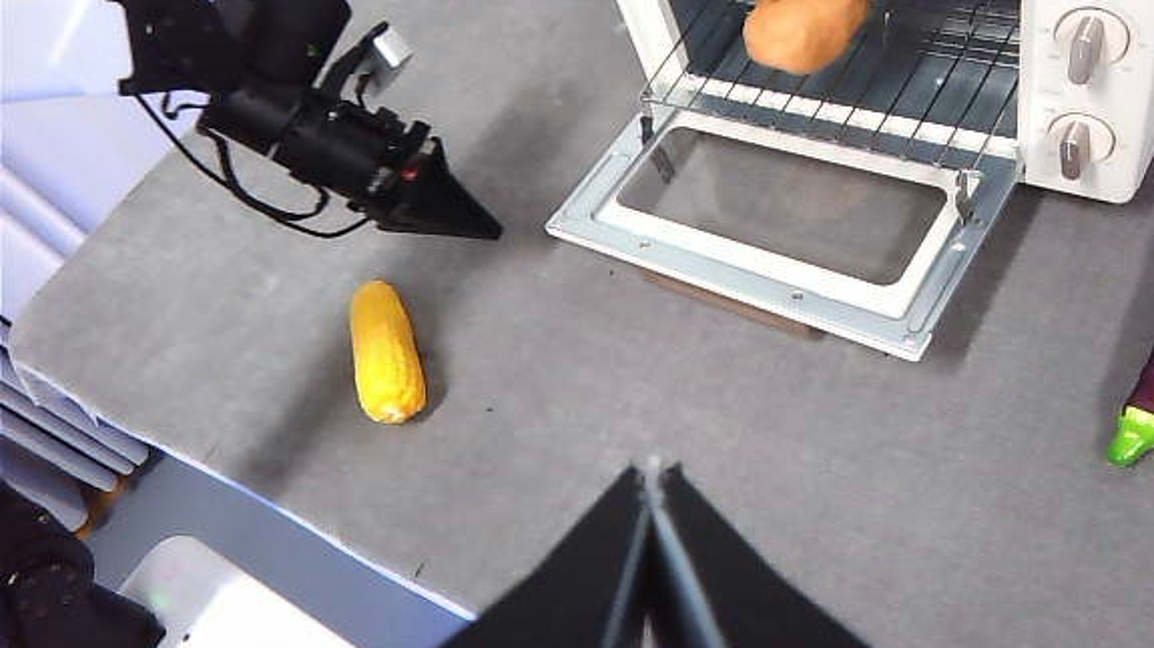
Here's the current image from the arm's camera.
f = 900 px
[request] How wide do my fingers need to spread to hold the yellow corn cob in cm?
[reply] Looks like 4.2 cm.
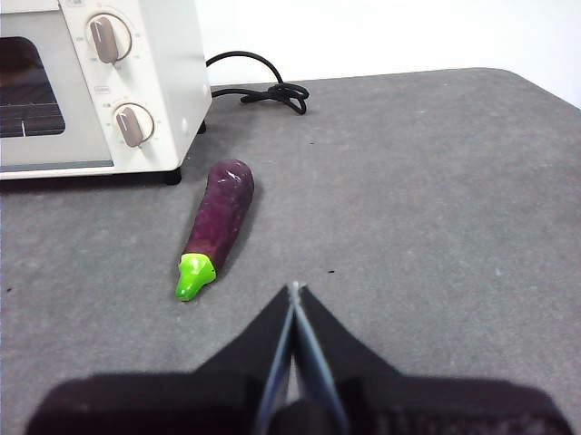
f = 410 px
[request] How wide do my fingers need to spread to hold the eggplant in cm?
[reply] Looks like 3.4 cm.
